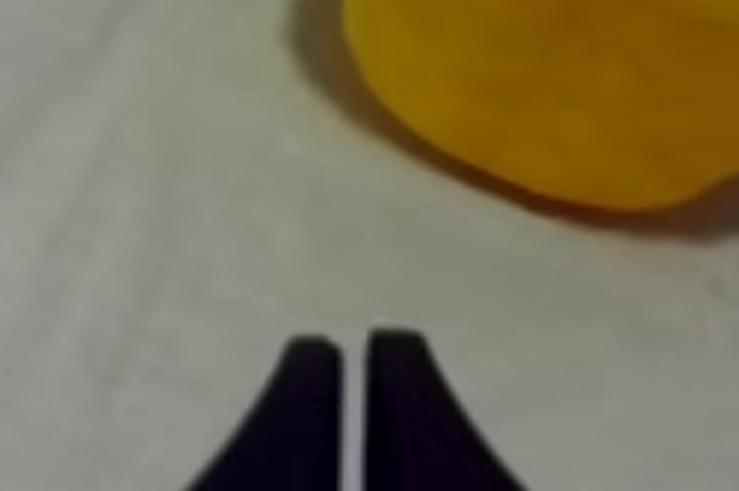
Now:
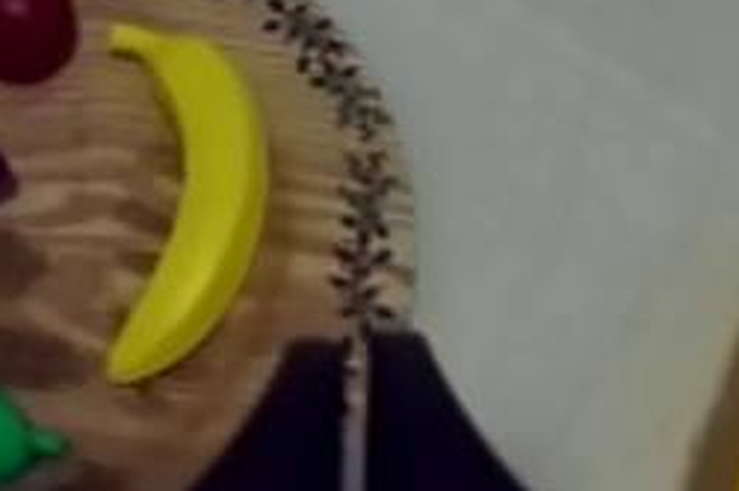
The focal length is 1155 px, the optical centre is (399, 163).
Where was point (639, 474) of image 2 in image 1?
[229, 24]
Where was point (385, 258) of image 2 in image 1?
out of view
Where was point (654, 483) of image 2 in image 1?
[249, 31]
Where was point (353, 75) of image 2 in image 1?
out of view
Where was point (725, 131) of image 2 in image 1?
out of view
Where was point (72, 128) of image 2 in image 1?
out of view
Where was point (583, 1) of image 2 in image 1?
out of view
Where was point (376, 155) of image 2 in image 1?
out of view
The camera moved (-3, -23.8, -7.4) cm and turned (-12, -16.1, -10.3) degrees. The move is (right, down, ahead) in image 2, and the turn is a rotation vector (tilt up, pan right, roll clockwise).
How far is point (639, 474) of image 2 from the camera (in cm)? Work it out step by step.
In image 1: (229, 24)
Lens distortion: too large to triangulate
Depth by eye ≈ 42.1 cm
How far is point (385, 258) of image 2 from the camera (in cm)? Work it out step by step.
In image 1: out of view, so can't triangulate
Depth by eye ≈ 43.2 cm
